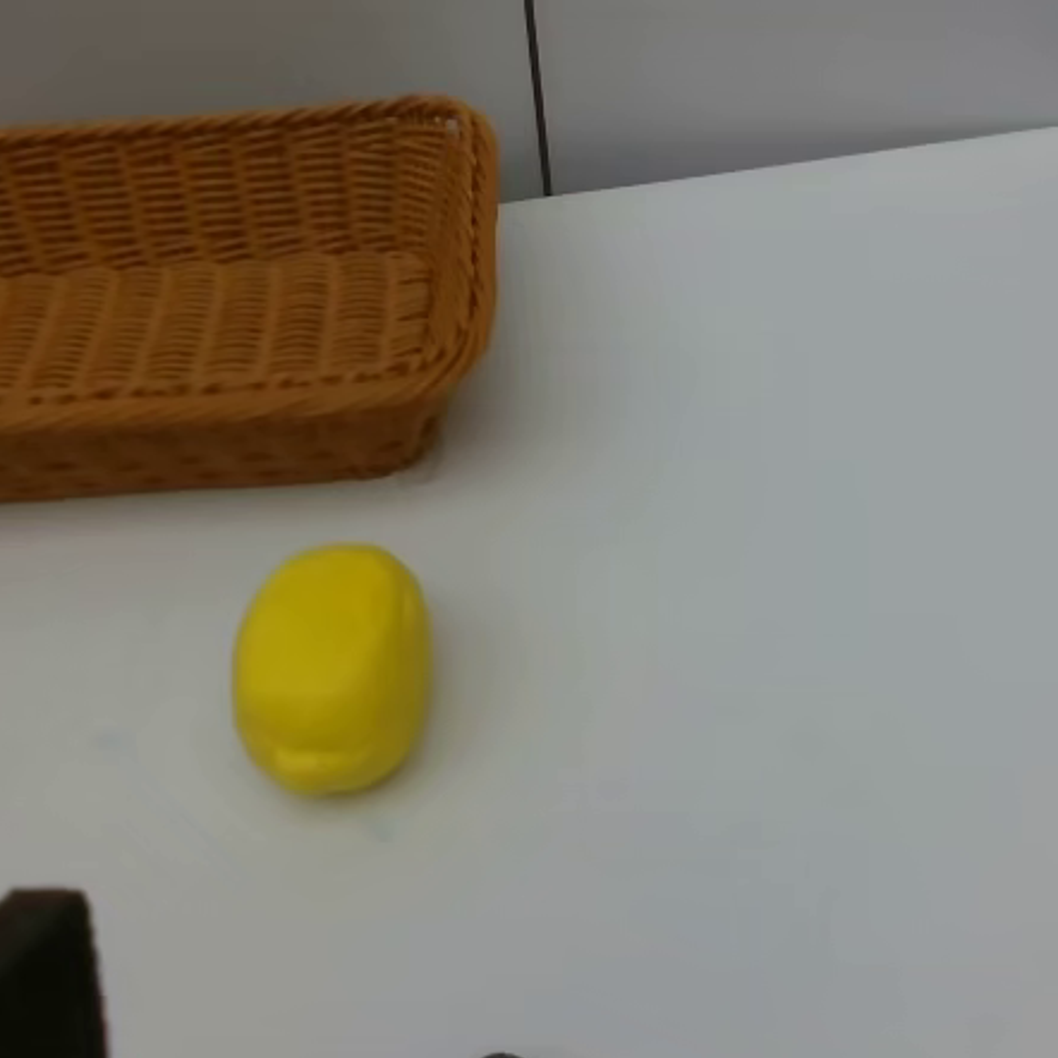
Q1. The lemon should sit in the middle of the final image. Adding canvas is not allowed, only trimming: which side, left or right?
A1. right

Q2. If you faced the camera, which of your ears, right or left, would be farther from the tan basket at (219, 300)?
A2. left

